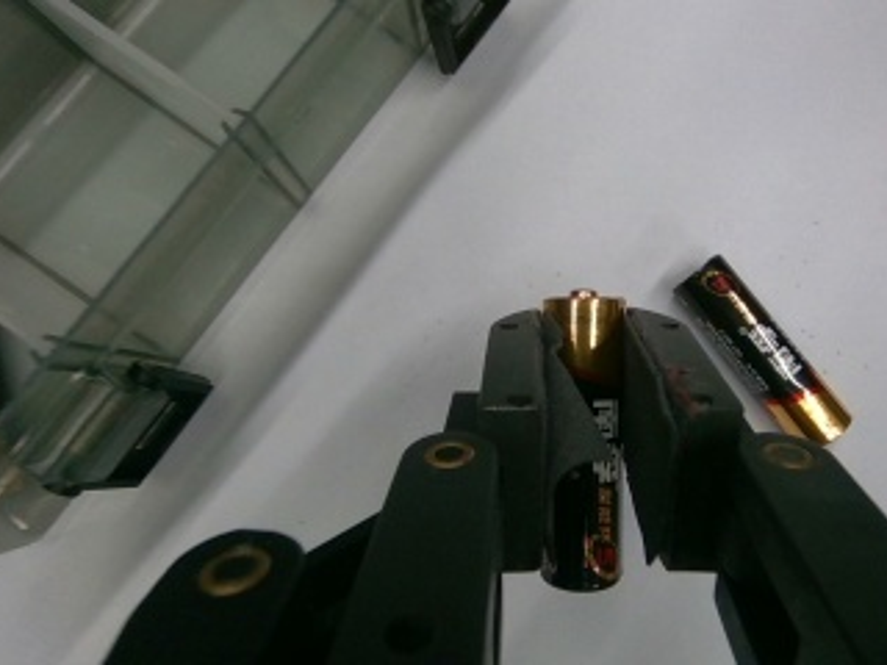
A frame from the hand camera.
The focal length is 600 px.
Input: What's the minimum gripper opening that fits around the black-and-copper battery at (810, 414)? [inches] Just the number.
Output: 0.5
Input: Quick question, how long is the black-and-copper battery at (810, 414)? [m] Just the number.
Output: 0.048
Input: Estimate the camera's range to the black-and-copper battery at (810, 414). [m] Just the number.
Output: 0.134
